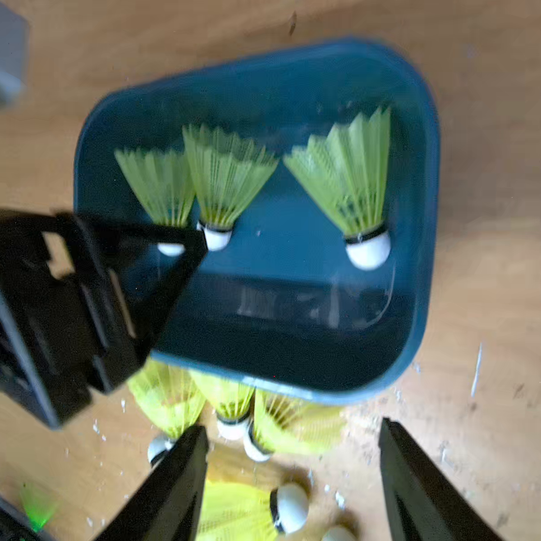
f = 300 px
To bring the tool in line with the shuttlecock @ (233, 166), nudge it left.
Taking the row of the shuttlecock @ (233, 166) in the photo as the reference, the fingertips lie below it.
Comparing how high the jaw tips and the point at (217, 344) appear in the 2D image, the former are lower.
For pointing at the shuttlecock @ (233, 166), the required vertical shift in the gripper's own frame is up.
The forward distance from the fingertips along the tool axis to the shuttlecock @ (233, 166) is 14.1 centimetres.
